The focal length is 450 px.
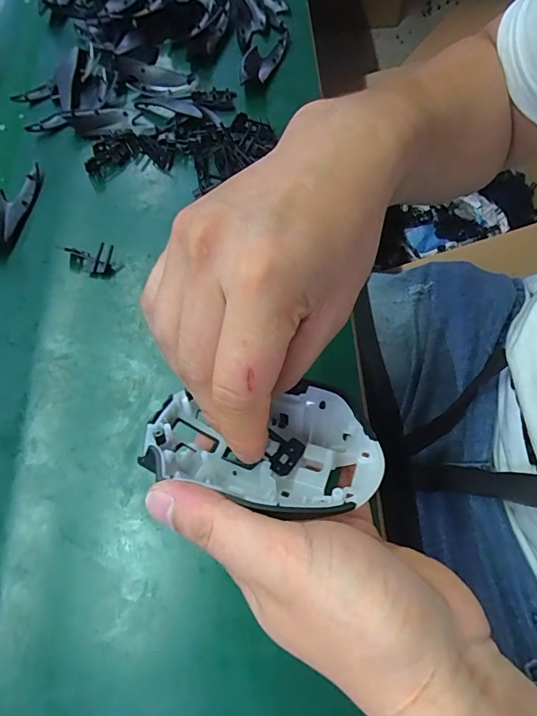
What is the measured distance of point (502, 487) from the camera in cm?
31.3

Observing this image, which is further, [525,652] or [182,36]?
[182,36]

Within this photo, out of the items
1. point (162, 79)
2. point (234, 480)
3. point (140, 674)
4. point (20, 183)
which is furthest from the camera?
point (162, 79)

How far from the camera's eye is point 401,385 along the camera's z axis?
0.426 metres

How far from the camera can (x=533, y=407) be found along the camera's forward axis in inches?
11.94

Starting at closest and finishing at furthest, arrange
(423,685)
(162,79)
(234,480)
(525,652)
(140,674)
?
(423,685)
(234,480)
(140,674)
(525,652)
(162,79)

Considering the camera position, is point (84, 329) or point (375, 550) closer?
point (375, 550)

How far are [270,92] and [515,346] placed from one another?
0.348m

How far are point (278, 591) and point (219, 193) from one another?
153 millimetres

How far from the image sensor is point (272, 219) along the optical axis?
167 millimetres

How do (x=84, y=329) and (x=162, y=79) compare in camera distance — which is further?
(x=162, y=79)

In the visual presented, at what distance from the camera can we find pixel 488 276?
44.1 centimetres

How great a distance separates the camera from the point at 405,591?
15.5 cm

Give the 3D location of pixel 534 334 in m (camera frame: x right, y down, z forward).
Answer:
(0.200, -0.018, 0.323)

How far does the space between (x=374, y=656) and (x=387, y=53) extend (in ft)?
5.809

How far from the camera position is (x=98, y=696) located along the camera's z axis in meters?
0.271

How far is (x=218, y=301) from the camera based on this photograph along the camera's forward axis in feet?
0.573

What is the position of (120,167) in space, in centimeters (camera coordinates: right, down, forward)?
(-13.7, -18.0, 43.1)

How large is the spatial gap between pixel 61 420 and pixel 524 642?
38.9 cm

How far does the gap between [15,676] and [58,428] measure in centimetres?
14.9

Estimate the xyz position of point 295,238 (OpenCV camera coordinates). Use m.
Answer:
(0.011, -0.045, 0.167)

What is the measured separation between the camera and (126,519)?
1.014ft

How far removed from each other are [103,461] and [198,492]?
163 mm
